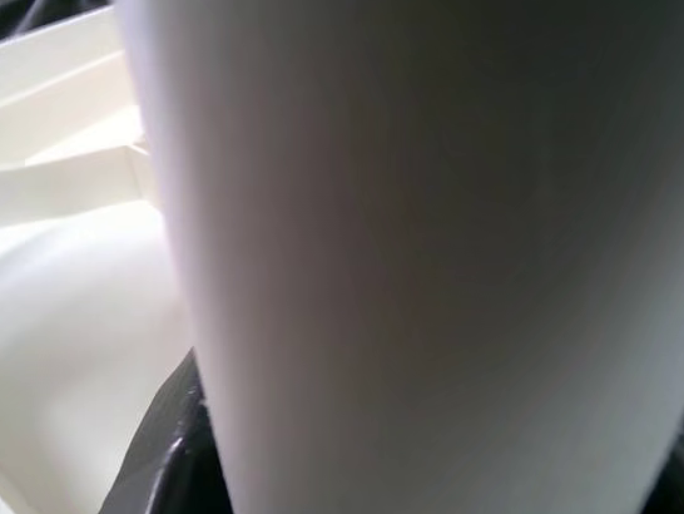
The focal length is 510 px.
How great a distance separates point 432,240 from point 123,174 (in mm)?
212

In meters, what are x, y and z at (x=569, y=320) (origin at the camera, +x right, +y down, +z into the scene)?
(0.023, 0.006, 0.052)

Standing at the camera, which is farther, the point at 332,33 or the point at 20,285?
the point at 20,285

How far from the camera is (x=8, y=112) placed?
0.24 m

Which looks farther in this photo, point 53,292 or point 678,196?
point 53,292

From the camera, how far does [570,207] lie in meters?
0.05

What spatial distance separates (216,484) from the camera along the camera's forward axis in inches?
2.49

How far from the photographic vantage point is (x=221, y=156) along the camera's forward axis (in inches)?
2.10

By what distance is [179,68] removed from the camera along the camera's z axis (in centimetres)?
5.3

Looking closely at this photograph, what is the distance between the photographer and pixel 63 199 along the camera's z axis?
217mm

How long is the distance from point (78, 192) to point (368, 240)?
0.21 meters

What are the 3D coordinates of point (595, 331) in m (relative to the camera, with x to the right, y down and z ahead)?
(0.027, 0.008, 0.053)

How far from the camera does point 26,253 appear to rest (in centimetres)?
19.8

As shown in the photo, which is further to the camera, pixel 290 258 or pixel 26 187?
pixel 26 187

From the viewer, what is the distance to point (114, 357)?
0.17 metres

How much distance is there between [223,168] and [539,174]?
3.2 centimetres

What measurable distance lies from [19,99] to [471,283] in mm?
272

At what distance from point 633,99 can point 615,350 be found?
2.6 cm

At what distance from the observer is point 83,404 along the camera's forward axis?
15.5cm

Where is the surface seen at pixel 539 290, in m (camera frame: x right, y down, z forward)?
(0.020, 0.003, 0.050)
